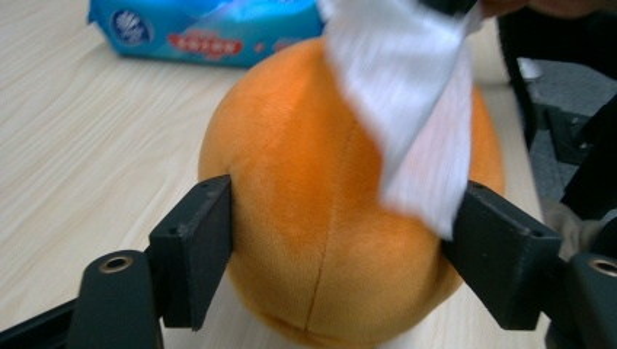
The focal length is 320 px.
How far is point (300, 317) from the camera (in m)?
0.079
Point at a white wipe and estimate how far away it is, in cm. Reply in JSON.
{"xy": [397, 55], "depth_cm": 9.2}
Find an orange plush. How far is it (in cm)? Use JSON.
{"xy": [341, 272], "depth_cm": 7.6}
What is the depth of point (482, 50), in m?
0.310
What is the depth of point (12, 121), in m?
0.231
